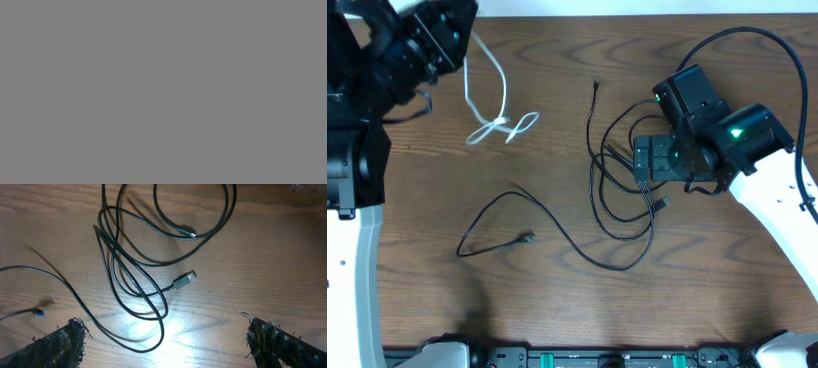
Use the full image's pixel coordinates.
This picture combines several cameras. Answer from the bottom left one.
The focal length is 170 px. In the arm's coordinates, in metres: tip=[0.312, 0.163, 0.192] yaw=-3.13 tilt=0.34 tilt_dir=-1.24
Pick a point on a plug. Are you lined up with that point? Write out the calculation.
Plug: at (185, 279)
Going straight down, the gripper lands at: (174, 283)
Offset right in the picture ≈ 0.018 m
Offset up in the picture ≈ 0.007 m
Picture right, in the arm's axes = (cos(yaw), sin(yaw)) = (cos(-3.13), sin(-3.13)) = (-1.000, -0.012)
Picture up, in the arm's axes = (-sin(yaw), cos(yaw)) = (0.012, -1.000)
Move = offset right · picture right + offset up · picture up = 0.018 · (-1.000, -0.012) + 0.007 · (0.012, -1.000) = (-0.018, -0.007) m
Goal = tip + move = (0.312, 0.163) + (-0.018, -0.007) = (0.294, 0.156) m
Distance to move = √((-0.018)² + (-0.007)²) = 0.019 m
Lined up (within 0.02 m)? 0.019 < 0.02, so yes
